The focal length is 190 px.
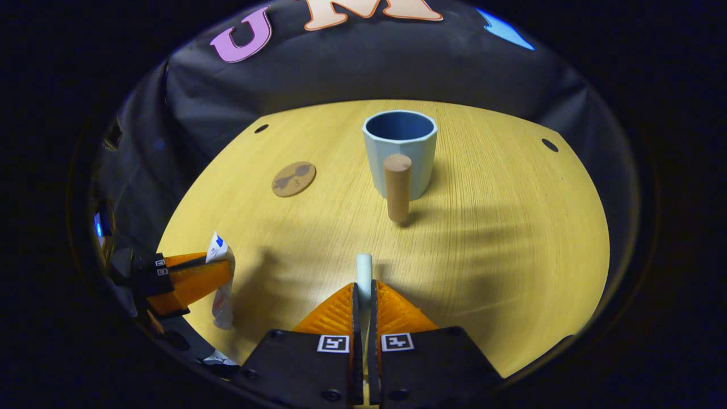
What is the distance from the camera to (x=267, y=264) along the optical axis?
207mm

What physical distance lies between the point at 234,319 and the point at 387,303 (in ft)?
0.77

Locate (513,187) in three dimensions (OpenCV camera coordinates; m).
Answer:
(0.235, -0.039, 0.212)

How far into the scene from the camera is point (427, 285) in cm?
16.7

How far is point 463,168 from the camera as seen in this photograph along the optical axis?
248 mm

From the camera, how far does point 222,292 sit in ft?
0.42

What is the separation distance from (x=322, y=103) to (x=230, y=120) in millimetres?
377

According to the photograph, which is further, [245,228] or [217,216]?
[217,216]

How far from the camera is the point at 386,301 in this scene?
105mm

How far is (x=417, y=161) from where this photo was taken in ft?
0.55

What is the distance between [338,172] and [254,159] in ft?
0.81

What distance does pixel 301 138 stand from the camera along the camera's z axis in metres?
0.38

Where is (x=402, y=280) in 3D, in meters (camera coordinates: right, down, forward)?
(0.040, 0.086, 0.175)

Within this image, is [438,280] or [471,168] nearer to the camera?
[438,280]

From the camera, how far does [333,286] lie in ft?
0.60

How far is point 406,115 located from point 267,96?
564 mm

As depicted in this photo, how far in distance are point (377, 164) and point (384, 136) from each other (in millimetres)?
57

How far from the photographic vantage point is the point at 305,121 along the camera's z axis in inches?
17.01

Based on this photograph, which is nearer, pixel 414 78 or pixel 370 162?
pixel 370 162

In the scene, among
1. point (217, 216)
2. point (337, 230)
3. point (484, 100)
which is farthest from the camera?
point (484, 100)

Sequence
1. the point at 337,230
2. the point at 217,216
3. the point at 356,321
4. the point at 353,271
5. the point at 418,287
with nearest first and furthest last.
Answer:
the point at 356,321
the point at 418,287
the point at 353,271
the point at 337,230
the point at 217,216

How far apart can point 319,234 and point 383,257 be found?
87 mm

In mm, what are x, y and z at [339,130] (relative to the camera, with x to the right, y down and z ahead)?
(-54, -195, 365)
